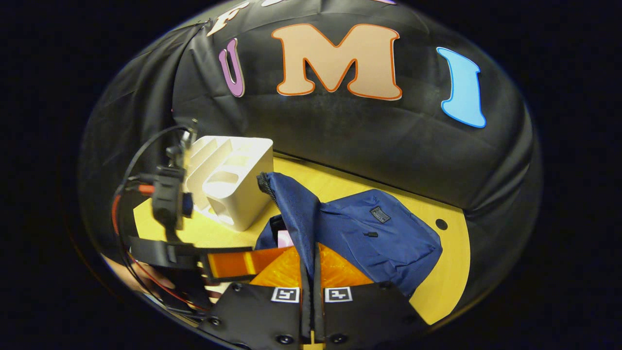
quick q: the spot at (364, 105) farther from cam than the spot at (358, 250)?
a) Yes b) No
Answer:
a
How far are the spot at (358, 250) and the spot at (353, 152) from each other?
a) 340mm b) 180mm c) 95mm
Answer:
a
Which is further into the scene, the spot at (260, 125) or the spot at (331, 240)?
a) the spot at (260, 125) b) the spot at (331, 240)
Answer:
a
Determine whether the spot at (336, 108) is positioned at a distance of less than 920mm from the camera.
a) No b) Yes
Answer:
b
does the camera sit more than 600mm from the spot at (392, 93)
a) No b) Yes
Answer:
a
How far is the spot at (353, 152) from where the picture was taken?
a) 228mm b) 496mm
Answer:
b
